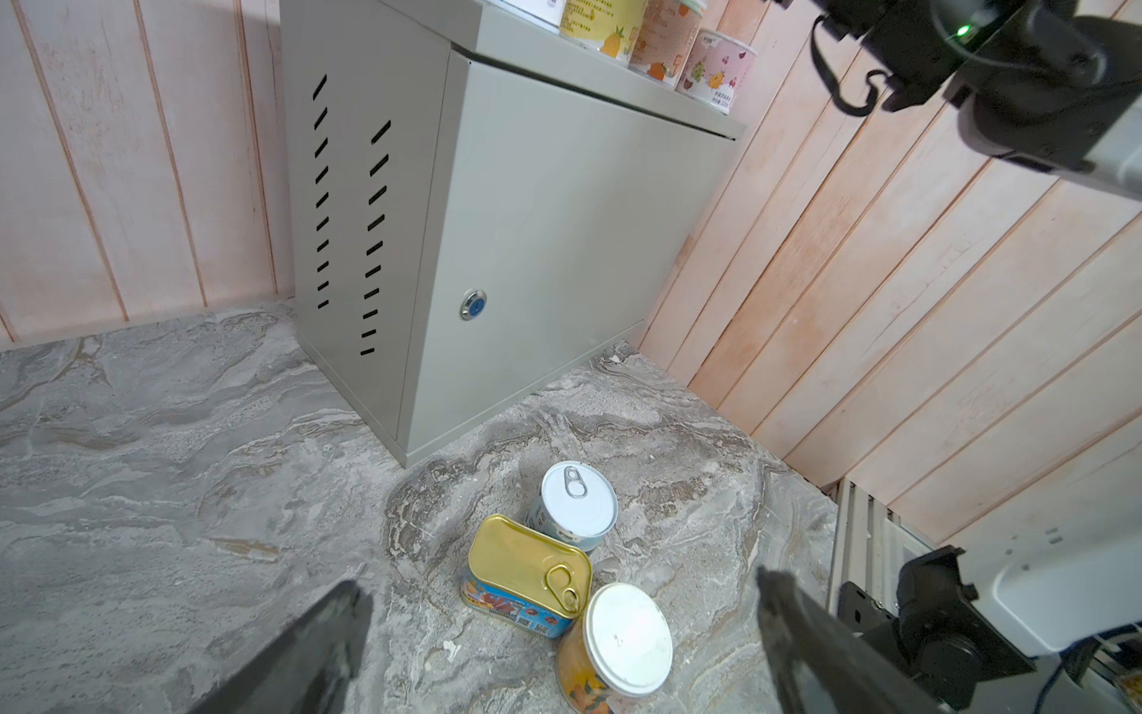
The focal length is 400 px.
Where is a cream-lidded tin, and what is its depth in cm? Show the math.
Position in the image: (573, 511)
Opposite edges: (540, 488), (615, 521)
Span in the image = √((615 − 540)² + (521 − 488)²) = 82 px
True span ≈ 7.4 cm
Distance from the camera = focal length × true span / span in the image = 400 × 7.4 / 82 = 36.1 cm
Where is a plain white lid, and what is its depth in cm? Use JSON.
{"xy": [624, 628], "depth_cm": 28.6}
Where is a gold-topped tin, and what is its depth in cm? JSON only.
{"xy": [529, 573], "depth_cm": 31.9}
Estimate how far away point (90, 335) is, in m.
0.41
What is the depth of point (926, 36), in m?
0.25
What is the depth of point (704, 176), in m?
0.58
